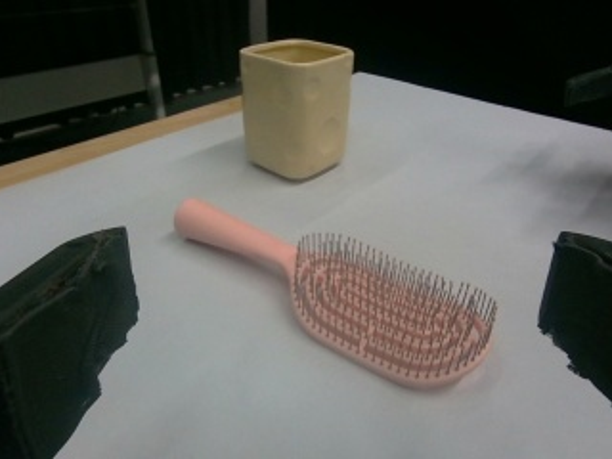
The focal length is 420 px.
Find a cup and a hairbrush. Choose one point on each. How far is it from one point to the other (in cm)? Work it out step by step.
Cup: pixel (295, 106), depth: about 34.9 cm
Hairbrush: pixel (371, 297), depth: about 26.0 cm
Offset in the image plane: about 15.4 cm
Depth offset = 34.9 - 26.0 = 8.9 cm
Distance = sqrt(offset in the image plane^2 + depth offset^2) = sqrt(15.4^2 + 8.9^2) = 17.8 cm
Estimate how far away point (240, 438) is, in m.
0.196
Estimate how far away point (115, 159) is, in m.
0.432
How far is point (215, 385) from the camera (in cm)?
21.8
